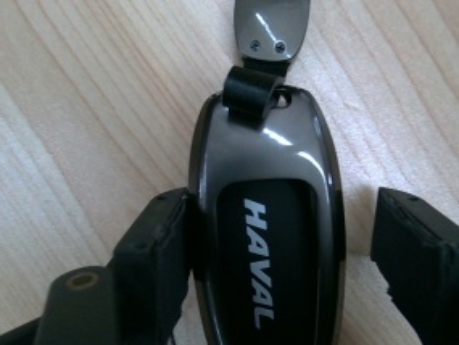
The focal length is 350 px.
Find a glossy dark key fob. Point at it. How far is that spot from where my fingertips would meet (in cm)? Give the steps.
Where the fingertips would meet: pixel (281, 213), depth: about 11.2 cm
Glossy dark key fob: pixel (268, 234), depth: about 8.0 cm
Forward = object depth - fingertip depth = 8.0 - 11.2 = -3.2 cm
Right of the fingertips: about -0.6 cm
Down from the fingertips: about 0.3 cm
Distance = sqrt(forward^2 + right^2 + down^2) = sqrt((-3.2)^2 + (-0.6)^2 + 0.3^2) = 3.3 cm
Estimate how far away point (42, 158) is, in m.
0.106
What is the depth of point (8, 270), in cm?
10.8
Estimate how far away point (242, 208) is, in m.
0.080
